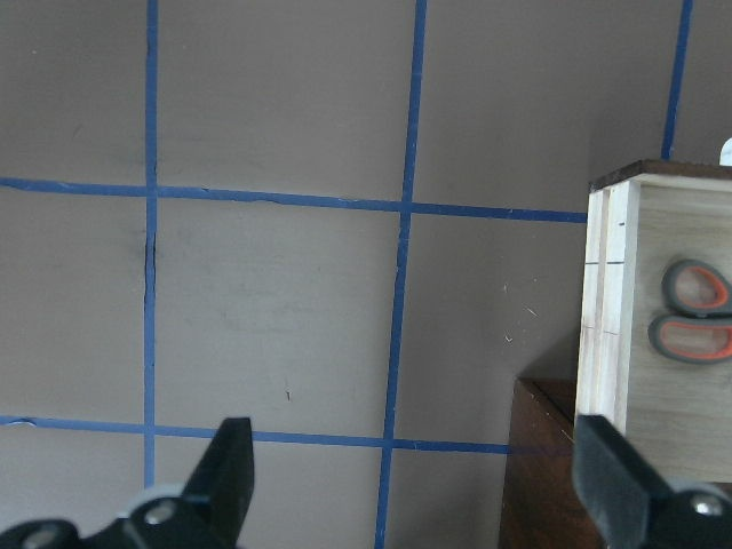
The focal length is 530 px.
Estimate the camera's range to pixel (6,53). About 19.2 in.
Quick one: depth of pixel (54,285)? About 20.0 in.
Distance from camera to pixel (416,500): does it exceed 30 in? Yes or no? No.
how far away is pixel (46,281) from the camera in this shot About 20.0 in.
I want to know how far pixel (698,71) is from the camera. About 19.2 in.
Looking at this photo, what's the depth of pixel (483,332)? About 20.3 in.
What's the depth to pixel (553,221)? About 19.8 in.
